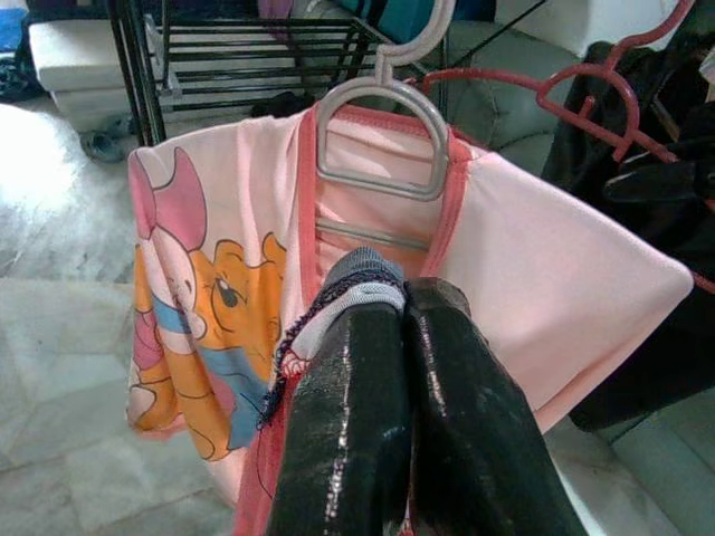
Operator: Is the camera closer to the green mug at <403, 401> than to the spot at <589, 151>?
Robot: I don't see any green mug in this image.
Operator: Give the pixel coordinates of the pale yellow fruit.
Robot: I can't tell, because I don't see any pale yellow fruit.
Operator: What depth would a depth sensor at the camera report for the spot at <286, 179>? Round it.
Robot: approx. 12 inches
